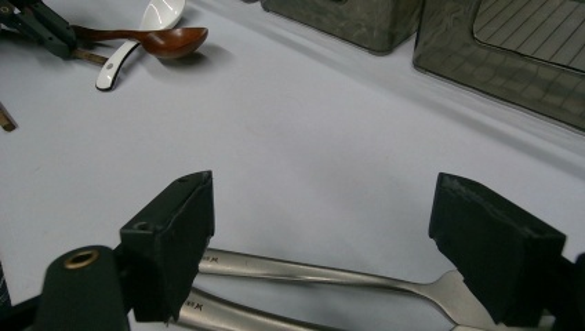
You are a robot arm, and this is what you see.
nearer of the spot at pixel (160, 264) and the spot at pixel (207, 291): spot at pixel (160, 264)
the spot at pixel (507, 62) vs the spot at pixel (145, 141) closest: spot at pixel (507, 62)
the spot at pixel (298, 122) range from camera (cm): 19
the spot at pixel (250, 177) camera depth (cm): 17
Euclidean distance the spot at pixel (250, 177) to the spot at pixel (298, 122) (cm): 5
true distance the spot at pixel (507, 62) to the spot at pixel (207, 291) (cm): 19
